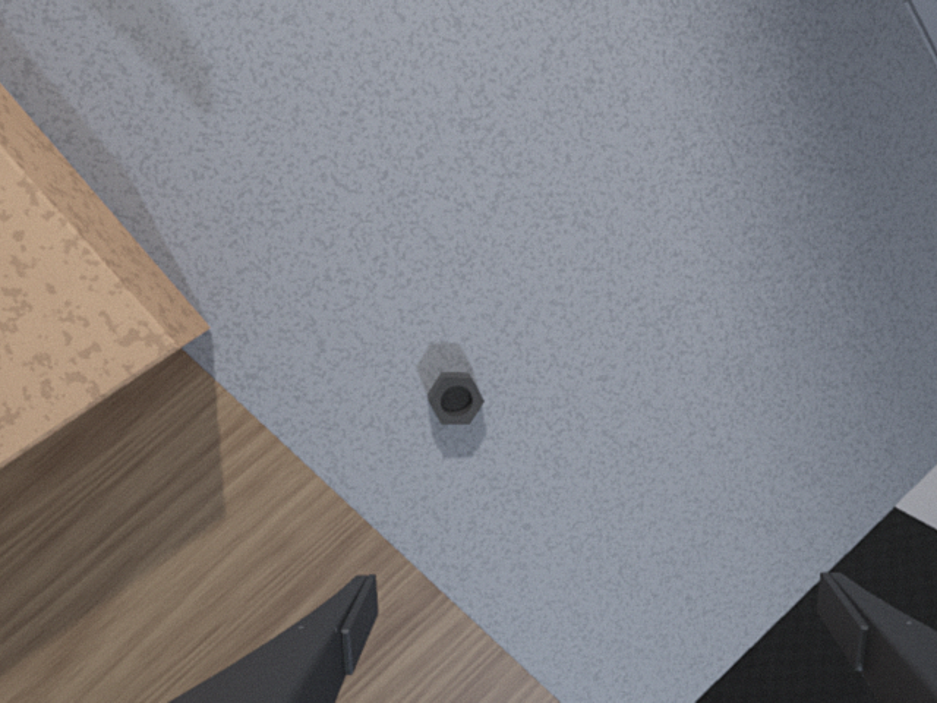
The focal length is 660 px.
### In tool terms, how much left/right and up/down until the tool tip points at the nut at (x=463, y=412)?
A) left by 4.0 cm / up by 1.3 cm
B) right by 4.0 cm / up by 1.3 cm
A)

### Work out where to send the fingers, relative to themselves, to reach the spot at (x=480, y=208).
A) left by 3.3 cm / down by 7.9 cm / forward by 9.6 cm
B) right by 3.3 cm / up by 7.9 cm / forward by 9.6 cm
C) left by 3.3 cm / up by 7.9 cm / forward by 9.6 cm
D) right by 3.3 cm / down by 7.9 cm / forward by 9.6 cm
C)

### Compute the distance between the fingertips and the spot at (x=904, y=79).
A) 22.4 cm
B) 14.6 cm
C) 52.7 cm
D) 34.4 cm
A)

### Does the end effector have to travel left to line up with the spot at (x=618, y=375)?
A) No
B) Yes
A)

